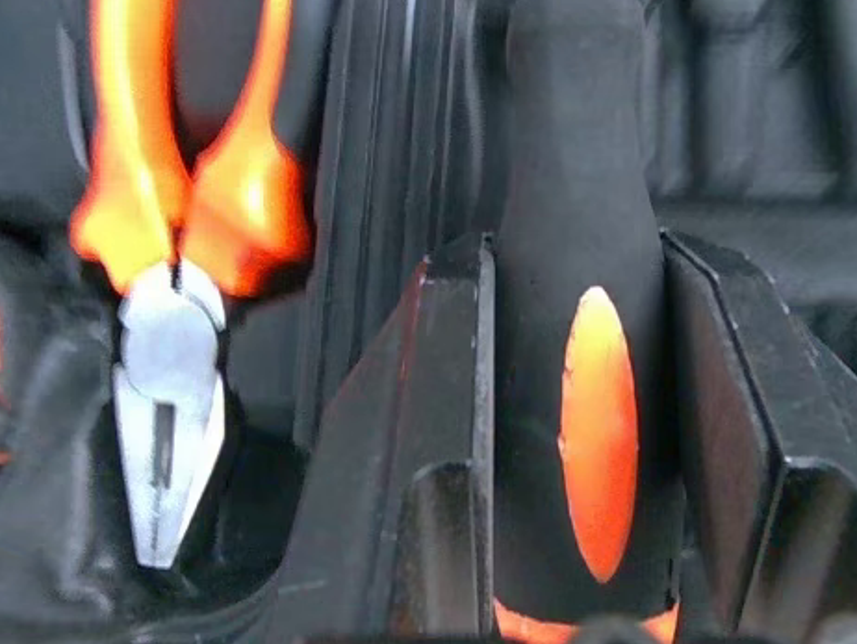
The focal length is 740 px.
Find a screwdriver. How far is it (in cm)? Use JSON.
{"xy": [581, 405], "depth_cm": 7.5}
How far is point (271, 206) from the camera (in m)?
0.111
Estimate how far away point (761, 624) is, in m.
0.063
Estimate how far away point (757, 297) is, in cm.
7.3
